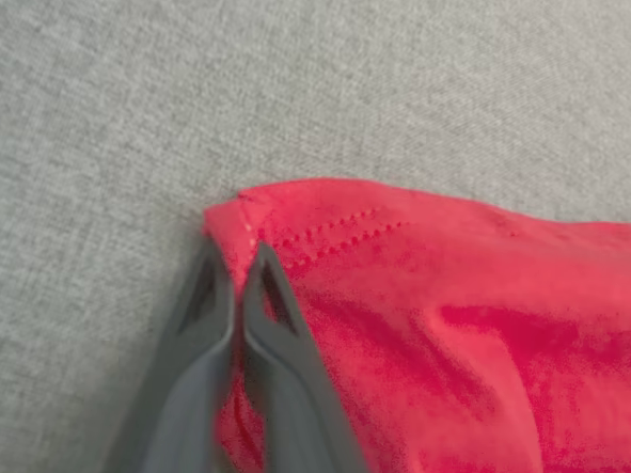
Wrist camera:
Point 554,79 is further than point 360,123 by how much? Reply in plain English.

Just about 5.6cm.

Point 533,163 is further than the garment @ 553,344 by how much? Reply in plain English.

Just about 4.1cm.

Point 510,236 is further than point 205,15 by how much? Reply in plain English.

Just about 2.8cm.

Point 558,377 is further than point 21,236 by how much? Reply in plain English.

Just about 4.6cm.

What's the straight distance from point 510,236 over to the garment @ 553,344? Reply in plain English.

approx 2.8cm

